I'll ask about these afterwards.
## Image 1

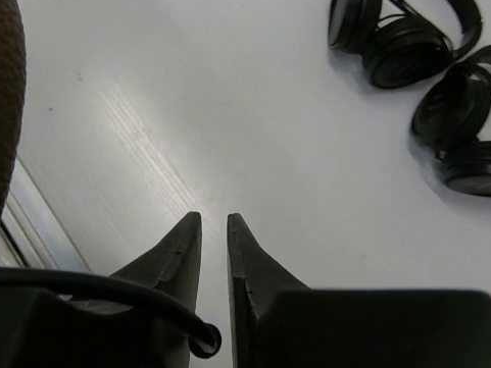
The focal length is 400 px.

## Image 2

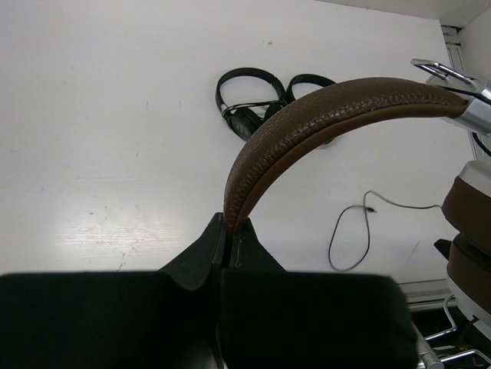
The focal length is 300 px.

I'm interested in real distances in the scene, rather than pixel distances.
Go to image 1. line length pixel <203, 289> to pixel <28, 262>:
145 mm
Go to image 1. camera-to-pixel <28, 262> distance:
322 mm
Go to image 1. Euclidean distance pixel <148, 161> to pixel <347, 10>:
222 mm
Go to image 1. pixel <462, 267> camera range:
368 mm
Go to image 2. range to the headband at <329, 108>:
98 mm
